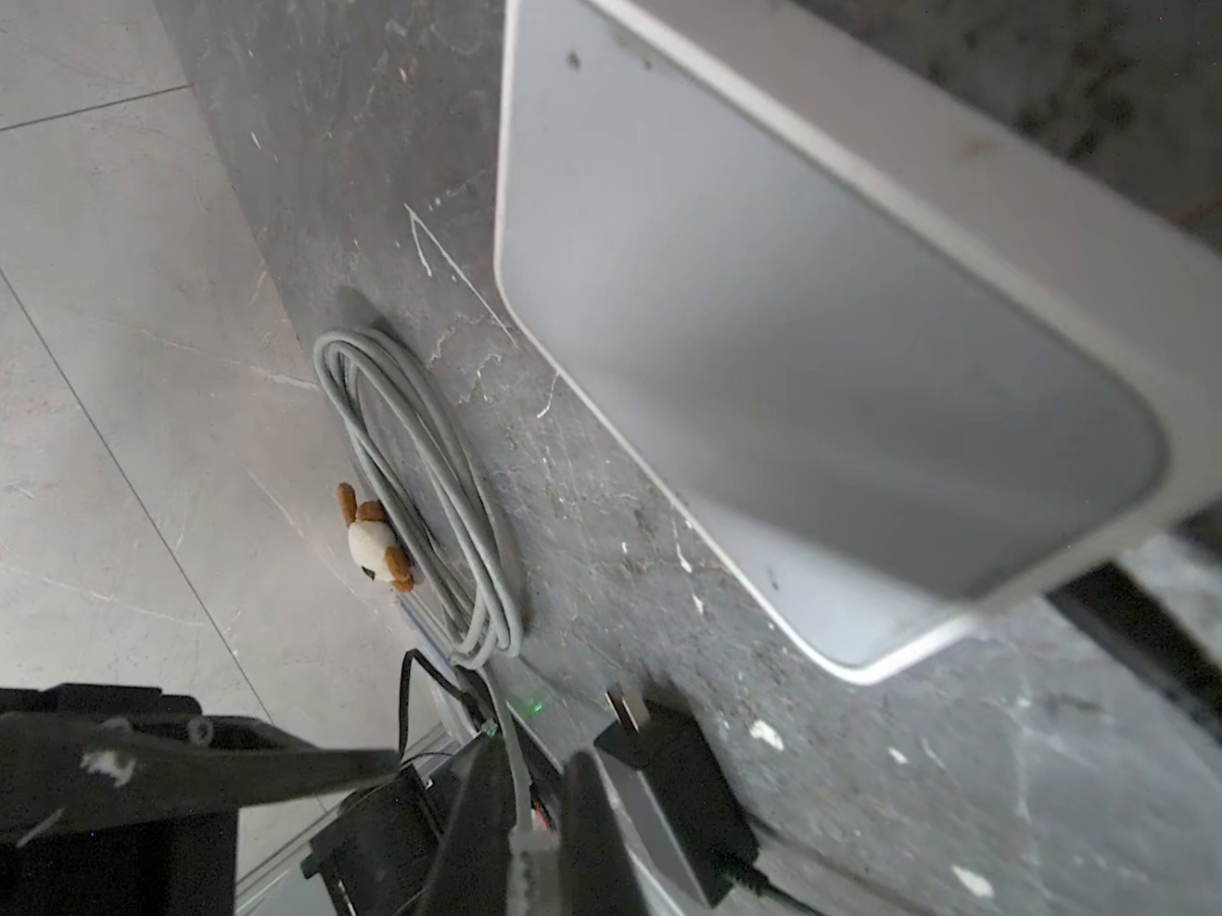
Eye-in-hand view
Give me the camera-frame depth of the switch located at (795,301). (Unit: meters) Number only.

0.077

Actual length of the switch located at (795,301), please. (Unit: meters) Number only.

0.104

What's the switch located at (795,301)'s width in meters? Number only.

0.072

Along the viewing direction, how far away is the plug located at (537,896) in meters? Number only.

0.072

